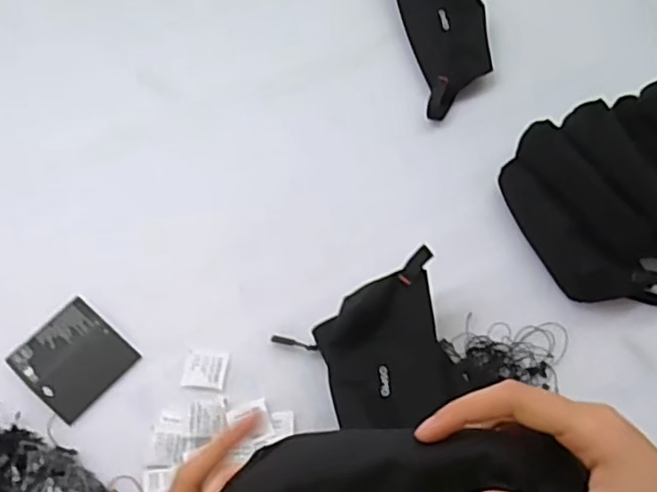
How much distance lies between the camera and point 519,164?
67.6 cm

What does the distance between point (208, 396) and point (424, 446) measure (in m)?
0.368

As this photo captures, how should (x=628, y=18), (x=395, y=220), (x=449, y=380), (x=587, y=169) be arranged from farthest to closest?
(x=628, y=18), (x=395, y=220), (x=587, y=169), (x=449, y=380)

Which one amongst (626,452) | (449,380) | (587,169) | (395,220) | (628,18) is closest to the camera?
(626,452)

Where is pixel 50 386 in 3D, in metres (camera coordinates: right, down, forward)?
(-0.263, 0.134, 0.619)

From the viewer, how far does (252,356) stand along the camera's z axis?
2.080 feet

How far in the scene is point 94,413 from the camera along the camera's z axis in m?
0.613

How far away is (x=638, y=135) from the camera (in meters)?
0.675

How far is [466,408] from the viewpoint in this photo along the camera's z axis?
0.278m

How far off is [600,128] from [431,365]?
30.7cm

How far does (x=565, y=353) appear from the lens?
24.23 inches

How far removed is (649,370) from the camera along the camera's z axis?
599 mm

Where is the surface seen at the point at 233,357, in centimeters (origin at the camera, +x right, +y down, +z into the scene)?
(-9.3, 11.1, 63.3)

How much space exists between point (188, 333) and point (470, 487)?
42.7 cm

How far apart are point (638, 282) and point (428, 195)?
0.771ft

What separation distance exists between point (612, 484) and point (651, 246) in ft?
1.353

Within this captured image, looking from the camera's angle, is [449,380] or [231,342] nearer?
[449,380]

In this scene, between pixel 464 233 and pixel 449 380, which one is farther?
pixel 464 233

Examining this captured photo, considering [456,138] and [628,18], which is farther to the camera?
[628,18]

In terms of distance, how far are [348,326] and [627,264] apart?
0.942 ft

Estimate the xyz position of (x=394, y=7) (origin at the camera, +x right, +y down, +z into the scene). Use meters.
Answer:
(0.082, -0.292, 0.807)

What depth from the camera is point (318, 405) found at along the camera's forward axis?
606 millimetres

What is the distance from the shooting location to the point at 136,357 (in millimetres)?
635
